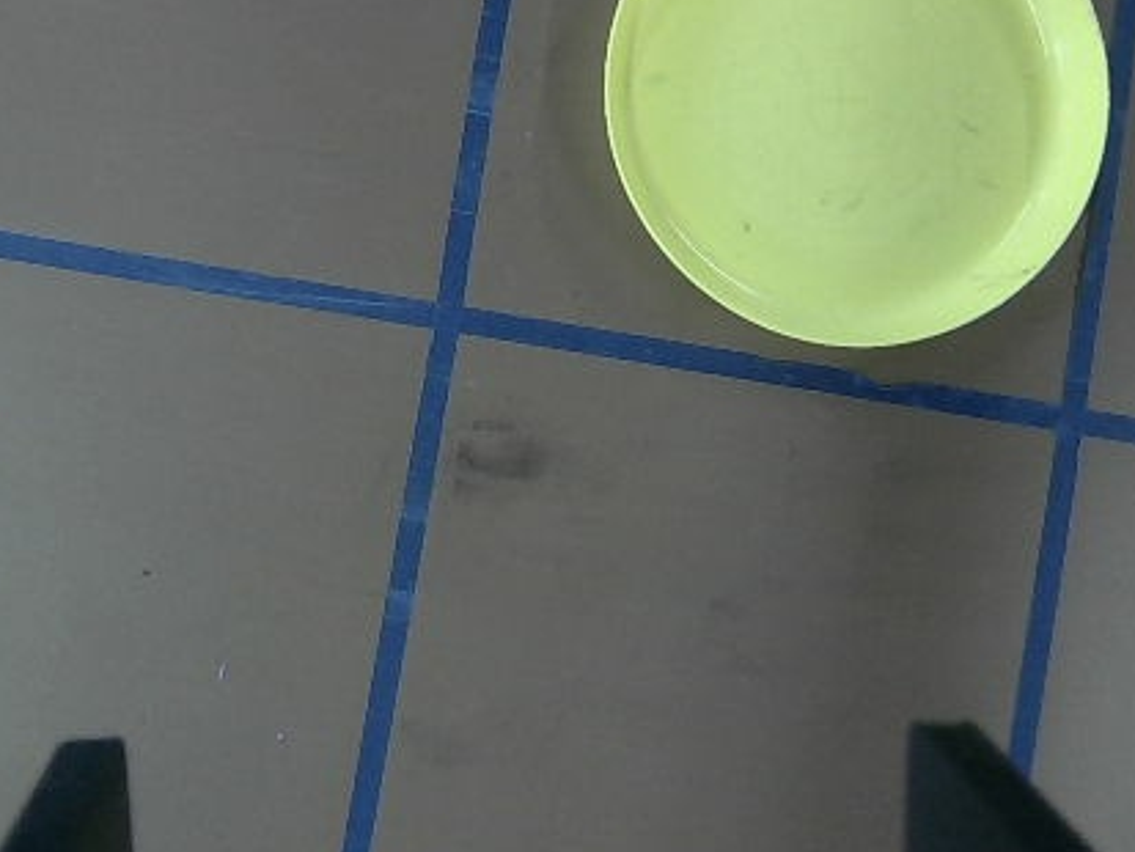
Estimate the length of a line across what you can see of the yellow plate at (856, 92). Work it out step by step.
Real span ≈ 18.3 cm
Opposite edges: (605, 92), (1106, 92)
Apparent span = 1106 - 605 = 501 px
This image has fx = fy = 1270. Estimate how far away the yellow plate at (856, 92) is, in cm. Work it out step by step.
Depth = focal length * real span / apparent span = 1270 * 18.3 / 501 = 46.4 cm
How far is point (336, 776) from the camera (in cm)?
46.2
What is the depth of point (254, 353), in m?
0.465
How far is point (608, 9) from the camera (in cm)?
47.3
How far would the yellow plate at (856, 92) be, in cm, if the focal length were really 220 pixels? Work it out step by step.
Depth = focal length * real span / apparent span = 220 * 18.3 / 501 = 8.0 cm
